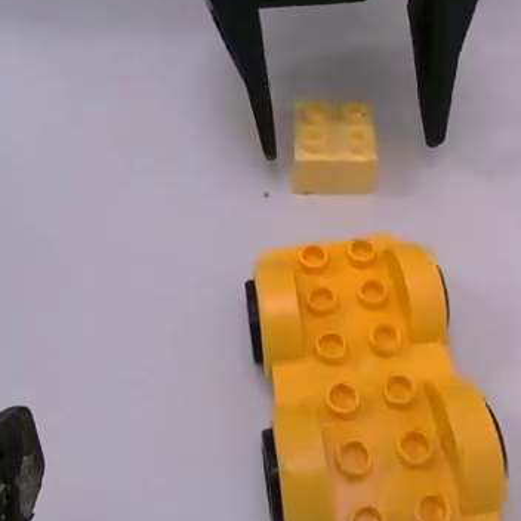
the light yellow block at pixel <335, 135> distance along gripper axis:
16 cm
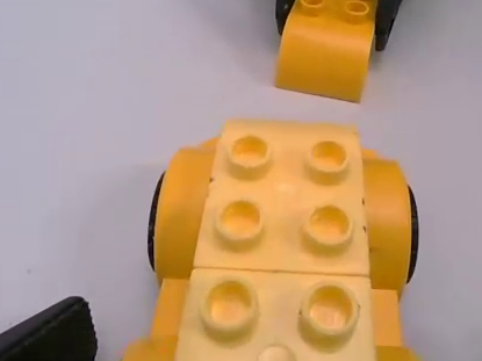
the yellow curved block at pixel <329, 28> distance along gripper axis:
10 cm
